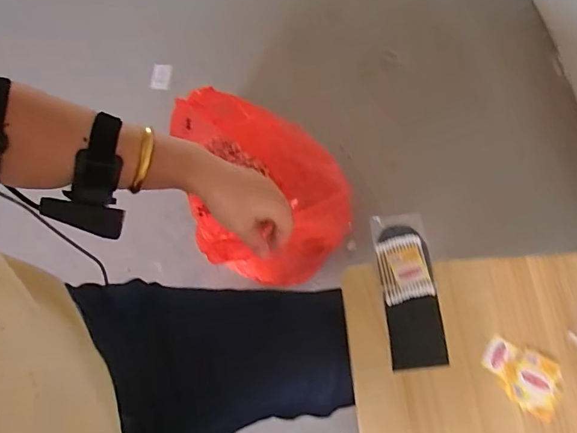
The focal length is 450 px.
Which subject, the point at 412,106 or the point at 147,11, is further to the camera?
the point at 412,106

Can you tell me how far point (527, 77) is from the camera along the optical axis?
1.45 meters

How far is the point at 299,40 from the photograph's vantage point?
1.24 metres

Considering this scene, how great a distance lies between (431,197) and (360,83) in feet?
1.74

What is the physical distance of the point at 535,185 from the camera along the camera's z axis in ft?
5.22

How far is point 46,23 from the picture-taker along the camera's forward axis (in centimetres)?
111.4

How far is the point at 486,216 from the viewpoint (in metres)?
1.65

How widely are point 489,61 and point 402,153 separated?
39.1 centimetres

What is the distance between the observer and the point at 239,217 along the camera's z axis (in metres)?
0.47

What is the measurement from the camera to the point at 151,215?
3.425ft

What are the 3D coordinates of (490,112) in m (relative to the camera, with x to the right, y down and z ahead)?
(0.667, -0.342, 1.498)

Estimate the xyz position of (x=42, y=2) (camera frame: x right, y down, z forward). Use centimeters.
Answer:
(-57.7, -50.0, 105.6)

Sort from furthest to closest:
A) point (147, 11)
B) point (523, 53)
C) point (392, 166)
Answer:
1. point (392, 166)
2. point (523, 53)
3. point (147, 11)

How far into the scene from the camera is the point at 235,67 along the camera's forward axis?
4.286 ft

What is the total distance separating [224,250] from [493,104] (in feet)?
3.77

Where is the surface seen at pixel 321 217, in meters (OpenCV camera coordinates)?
(0.063, 0.003, 0.866)

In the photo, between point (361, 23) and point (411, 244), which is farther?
point (361, 23)

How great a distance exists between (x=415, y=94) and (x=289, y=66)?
1.412 ft

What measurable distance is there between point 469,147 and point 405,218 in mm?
1147

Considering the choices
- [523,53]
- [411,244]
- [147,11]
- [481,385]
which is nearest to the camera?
[481,385]

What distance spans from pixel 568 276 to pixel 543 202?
1.21m

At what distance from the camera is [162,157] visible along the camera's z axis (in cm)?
41.6
